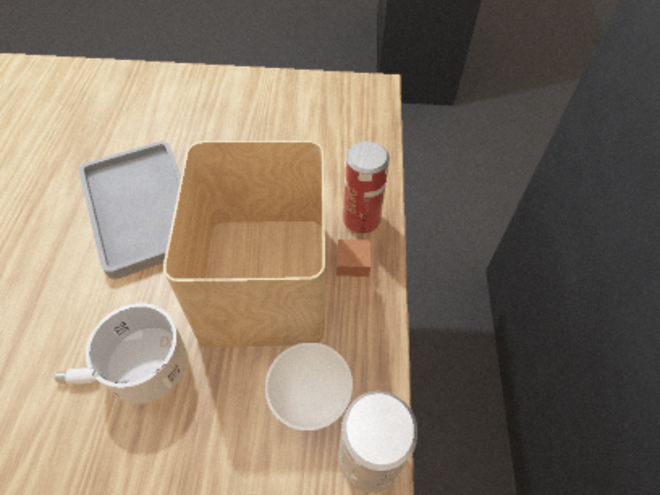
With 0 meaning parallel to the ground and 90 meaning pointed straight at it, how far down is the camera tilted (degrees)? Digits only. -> 57
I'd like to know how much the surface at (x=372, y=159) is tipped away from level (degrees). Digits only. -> 1
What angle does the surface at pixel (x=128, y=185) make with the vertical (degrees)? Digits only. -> 90
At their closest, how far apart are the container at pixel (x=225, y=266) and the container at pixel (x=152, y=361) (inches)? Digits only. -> 0.5
